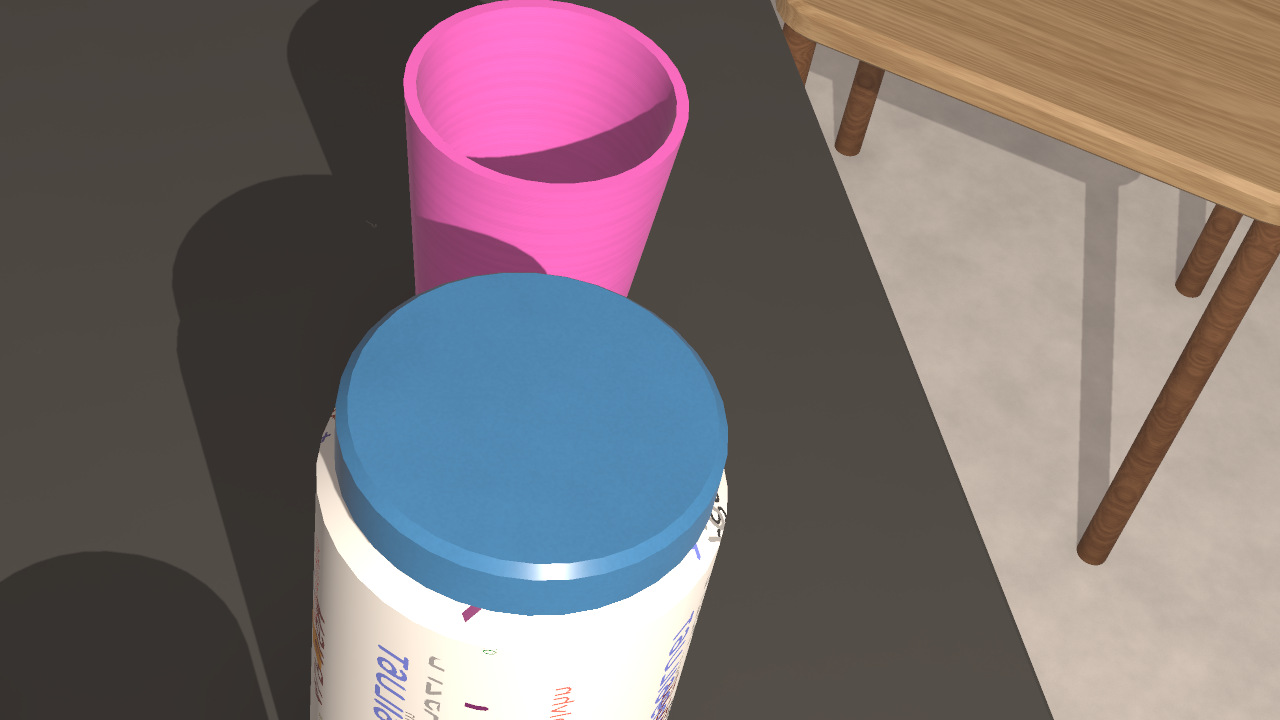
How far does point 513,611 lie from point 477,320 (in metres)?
0.058

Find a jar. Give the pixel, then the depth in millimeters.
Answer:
(514,508), 335 millimeters

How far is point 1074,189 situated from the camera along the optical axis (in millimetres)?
2047

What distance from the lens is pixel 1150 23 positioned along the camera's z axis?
1.489 meters

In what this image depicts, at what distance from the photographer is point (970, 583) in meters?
0.523

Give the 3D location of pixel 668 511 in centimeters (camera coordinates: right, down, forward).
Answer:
(0.5, 2.7, 33.9)

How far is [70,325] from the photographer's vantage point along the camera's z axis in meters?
0.537

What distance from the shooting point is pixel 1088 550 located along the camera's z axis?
1.711 meters

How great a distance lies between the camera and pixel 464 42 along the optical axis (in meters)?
0.480

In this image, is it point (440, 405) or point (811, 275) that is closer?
point (440, 405)

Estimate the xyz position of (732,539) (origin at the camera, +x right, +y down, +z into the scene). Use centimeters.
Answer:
(2.5, 4.9, 52.2)

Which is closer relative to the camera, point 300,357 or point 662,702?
point 662,702

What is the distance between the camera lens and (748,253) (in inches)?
23.36

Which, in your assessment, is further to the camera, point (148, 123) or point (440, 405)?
point (148, 123)

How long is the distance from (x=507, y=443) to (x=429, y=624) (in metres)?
0.035

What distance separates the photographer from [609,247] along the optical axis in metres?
0.465

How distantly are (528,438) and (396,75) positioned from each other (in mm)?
304

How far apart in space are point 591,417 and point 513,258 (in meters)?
0.118
